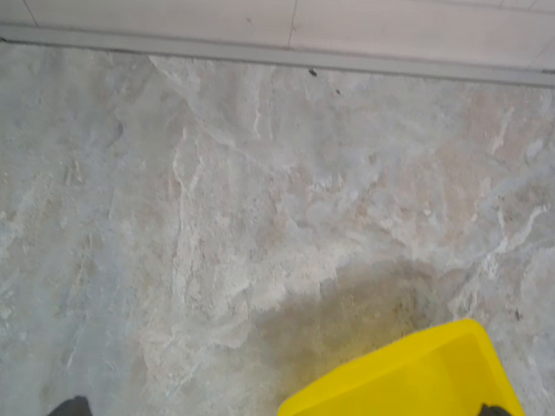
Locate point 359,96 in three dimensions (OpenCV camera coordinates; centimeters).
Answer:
(9.7, -12.4, 47.6)

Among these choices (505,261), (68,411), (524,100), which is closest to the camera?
(68,411)

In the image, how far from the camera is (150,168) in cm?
42.0

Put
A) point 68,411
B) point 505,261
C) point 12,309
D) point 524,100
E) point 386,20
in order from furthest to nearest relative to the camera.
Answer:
1. point 524,100
2. point 386,20
3. point 505,261
4. point 12,309
5. point 68,411

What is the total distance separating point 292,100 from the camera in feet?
1.52

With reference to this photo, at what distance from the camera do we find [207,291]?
0.39 m

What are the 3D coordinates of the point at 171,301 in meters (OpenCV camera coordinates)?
(-0.096, 0.078, 0.382)

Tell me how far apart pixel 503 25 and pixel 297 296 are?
386mm

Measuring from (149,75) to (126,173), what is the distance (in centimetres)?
11.3

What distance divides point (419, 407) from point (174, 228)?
0.895 feet

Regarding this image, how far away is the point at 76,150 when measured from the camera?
41.7cm

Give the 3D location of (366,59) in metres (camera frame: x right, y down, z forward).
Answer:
(0.110, -0.173, 0.495)

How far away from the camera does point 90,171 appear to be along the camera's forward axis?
16.23 inches

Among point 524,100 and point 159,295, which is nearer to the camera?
point 159,295

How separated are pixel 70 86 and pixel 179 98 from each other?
0.378ft

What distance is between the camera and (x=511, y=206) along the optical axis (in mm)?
452

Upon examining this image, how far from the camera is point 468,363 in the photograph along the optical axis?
0.35 meters

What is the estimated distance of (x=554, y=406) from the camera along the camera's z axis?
391 millimetres

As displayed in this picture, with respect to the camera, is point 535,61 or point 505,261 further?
point 535,61

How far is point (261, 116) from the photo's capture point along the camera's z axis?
453 millimetres

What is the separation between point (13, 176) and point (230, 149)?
209 millimetres

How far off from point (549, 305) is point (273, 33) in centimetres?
41.1
